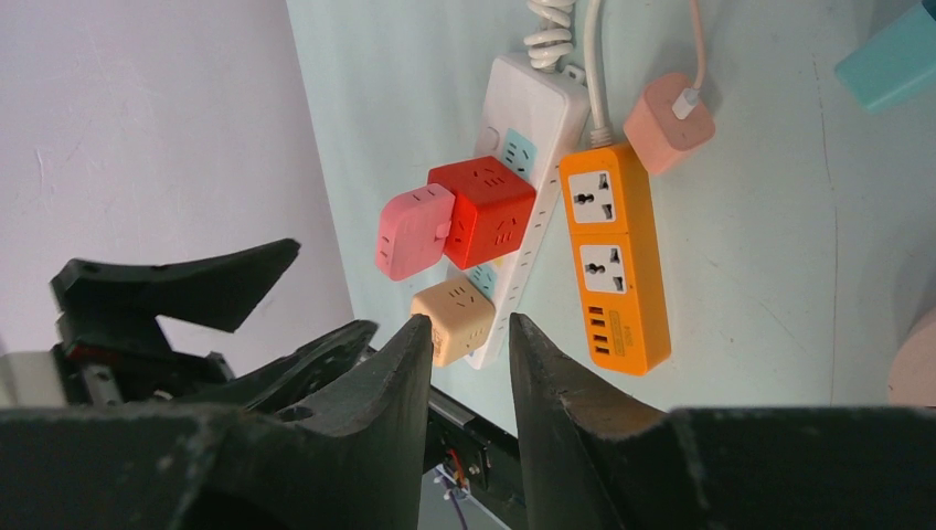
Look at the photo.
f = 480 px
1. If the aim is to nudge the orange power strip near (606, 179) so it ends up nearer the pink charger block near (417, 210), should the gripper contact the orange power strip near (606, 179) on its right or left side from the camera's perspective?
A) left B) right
B) right
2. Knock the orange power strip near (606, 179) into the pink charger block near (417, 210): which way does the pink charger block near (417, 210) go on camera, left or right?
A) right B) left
B) left
